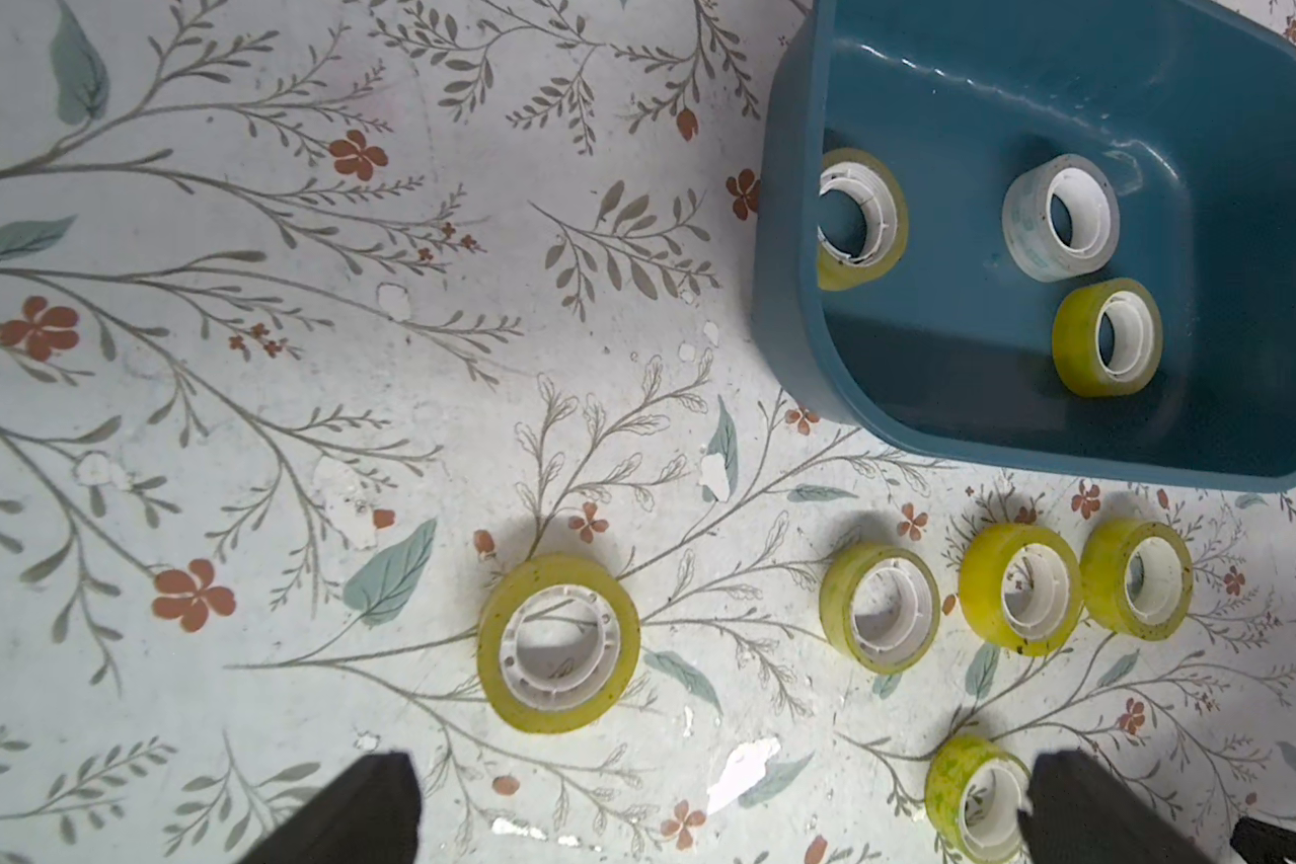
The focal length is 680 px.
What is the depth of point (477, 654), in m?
0.204
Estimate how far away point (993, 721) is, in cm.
29.4
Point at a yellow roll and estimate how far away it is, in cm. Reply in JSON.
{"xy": [548, 690], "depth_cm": 21.6}
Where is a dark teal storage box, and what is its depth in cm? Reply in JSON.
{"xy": [987, 48], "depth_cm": 27.8}
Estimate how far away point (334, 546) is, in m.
0.208
